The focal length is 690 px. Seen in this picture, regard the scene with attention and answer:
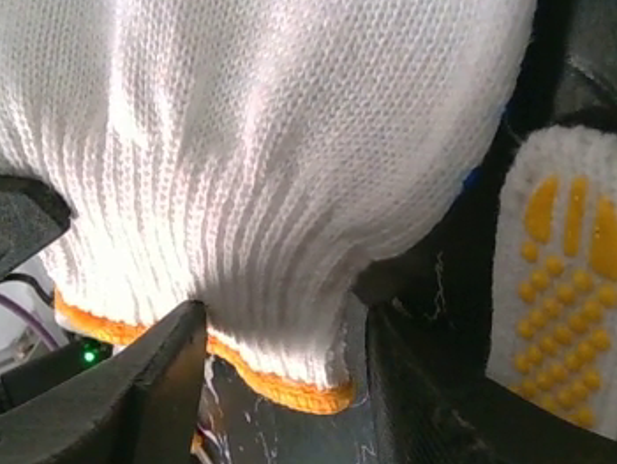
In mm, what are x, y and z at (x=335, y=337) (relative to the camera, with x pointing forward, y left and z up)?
(131, -5, -20)

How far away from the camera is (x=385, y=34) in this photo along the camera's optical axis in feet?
0.31

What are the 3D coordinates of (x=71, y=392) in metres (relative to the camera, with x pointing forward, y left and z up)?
(0.091, 0.031, -0.021)

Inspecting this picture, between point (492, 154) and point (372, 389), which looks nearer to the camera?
point (492, 154)

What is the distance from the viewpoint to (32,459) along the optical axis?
2.50 inches

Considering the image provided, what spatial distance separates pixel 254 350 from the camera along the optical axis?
5.53 inches

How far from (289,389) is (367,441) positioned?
5.0 cm

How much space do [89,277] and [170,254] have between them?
2.7 centimetres

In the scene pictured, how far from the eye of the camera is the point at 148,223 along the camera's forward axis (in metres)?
0.13

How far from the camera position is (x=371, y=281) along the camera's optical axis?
0.495 ft

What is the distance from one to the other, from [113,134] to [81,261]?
3.5 cm

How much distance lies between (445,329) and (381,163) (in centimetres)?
4.5

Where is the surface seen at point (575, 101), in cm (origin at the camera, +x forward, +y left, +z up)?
(9.1, -3.5, 1.7)

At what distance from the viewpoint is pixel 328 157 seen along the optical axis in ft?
0.35

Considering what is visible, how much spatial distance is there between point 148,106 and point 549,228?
68 mm

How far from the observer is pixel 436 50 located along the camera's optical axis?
9.2 cm

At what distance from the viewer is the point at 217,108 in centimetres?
11.5

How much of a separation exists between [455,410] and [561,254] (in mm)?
25

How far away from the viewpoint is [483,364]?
4.99 inches

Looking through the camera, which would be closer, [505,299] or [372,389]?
[505,299]
